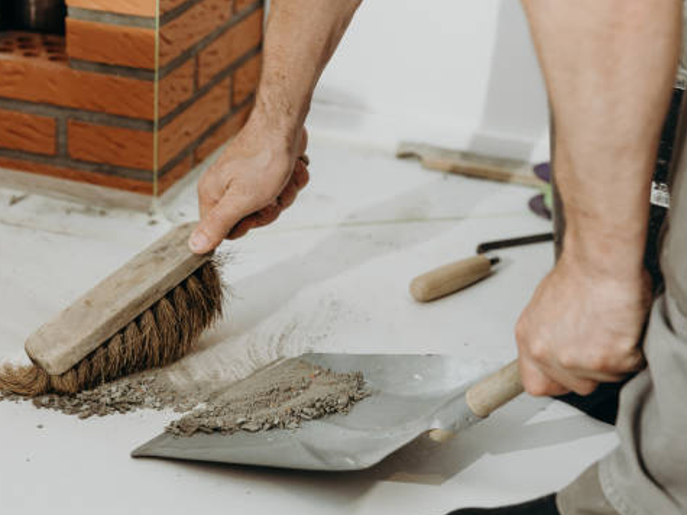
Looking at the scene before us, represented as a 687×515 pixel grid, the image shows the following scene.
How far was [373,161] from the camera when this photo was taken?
2238 mm

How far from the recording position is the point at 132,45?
1.84 metres

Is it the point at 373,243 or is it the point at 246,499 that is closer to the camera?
the point at 246,499

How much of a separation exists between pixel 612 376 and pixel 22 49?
1316 millimetres

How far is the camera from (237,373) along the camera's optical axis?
1516mm

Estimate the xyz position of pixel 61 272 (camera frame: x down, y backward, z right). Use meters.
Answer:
(0.02, -1.71, -0.45)

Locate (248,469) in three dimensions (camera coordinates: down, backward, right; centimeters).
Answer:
(26, -131, -12)

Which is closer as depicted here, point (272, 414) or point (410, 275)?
point (272, 414)

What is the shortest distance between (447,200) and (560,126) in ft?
3.63

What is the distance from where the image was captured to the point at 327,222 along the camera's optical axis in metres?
1.97

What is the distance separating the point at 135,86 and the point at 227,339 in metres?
0.53

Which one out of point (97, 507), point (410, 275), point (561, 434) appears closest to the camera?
point (97, 507)

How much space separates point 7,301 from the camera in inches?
63.7

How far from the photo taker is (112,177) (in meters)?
1.95

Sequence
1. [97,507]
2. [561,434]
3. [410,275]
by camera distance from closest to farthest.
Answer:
[97,507] < [561,434] < [410,275]

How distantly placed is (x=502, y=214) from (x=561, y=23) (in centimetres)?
114

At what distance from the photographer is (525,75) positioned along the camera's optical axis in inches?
86.4

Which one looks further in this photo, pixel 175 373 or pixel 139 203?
pixel 139 203

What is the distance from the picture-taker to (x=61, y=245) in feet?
5.90

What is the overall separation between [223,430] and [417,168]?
106cm

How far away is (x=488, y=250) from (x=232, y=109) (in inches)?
26.2

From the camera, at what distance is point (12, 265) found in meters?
1.72

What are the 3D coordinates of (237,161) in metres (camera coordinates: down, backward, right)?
(-0.13, -1.42, -0.14)
